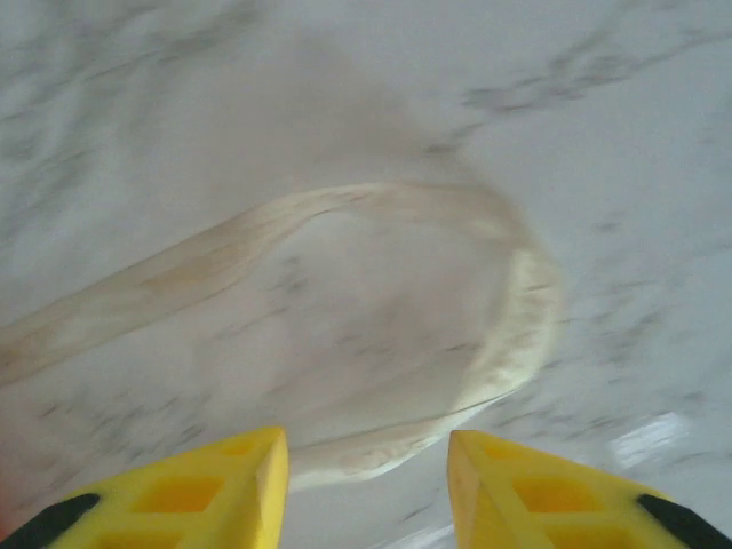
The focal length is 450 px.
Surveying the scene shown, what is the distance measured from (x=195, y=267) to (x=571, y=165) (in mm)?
143

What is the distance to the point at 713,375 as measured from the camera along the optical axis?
14.7 cm

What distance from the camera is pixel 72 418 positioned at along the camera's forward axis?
20.3 cm

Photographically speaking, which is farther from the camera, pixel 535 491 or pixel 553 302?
pixel 553 302

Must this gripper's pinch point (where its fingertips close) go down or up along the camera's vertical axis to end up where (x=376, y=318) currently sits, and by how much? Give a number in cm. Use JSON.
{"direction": "up", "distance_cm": 2.1}

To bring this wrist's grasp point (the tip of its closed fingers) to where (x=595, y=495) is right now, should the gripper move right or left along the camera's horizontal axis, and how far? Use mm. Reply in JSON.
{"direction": "right", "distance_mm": 33}

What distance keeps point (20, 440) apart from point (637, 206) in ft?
0.914

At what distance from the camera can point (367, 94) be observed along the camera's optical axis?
0.512 ft

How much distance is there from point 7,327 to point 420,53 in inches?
8.38

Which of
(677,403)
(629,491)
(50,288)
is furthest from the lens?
(50,288)

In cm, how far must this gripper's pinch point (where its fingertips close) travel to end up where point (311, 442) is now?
9.5

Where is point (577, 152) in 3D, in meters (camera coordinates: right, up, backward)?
(0.069, 0.041, -0.145)

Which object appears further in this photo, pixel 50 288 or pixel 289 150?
pixel 50 288

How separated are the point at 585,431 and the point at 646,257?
0.209ft

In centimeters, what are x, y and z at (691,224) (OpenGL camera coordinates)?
(10.4, 1.7, -14.2)

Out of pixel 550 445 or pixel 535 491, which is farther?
pixel 550 445

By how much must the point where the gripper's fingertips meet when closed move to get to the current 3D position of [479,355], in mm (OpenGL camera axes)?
(40, 8, -68)

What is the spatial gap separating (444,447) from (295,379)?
6.3 cm

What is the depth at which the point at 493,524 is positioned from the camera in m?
0.064

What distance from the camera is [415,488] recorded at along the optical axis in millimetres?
174

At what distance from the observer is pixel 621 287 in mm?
149

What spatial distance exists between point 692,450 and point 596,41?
139mm

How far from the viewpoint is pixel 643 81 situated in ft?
0.455

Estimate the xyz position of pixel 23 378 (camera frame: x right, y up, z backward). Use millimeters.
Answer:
(-158, -46, -205)

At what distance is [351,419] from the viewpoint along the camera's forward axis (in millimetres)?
175

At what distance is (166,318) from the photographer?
185mm

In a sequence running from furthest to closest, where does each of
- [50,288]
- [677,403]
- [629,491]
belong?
[50,288], [677,403], [629,491]
